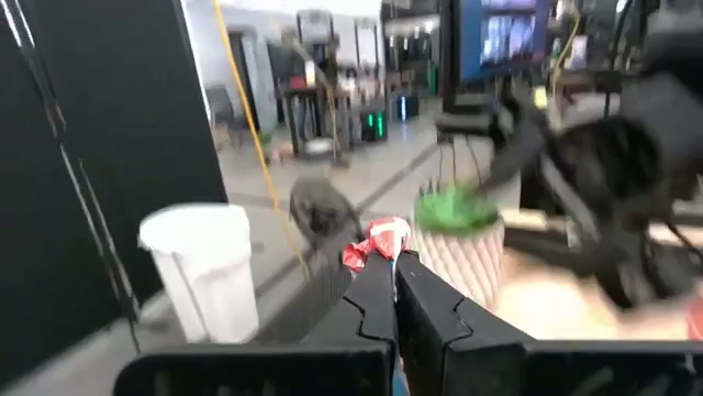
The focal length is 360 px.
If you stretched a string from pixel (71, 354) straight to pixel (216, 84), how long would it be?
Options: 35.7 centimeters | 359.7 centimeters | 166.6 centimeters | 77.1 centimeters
359.7 centimeters

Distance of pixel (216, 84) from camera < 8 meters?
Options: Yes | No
Yes

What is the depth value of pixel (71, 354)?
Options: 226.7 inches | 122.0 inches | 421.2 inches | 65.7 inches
65.7 inches

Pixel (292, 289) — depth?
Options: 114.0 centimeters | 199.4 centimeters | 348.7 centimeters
199.4 centimeters

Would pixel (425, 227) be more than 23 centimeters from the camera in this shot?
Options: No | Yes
Yes

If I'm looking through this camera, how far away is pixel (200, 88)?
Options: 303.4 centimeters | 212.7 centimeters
212.7 centimeters

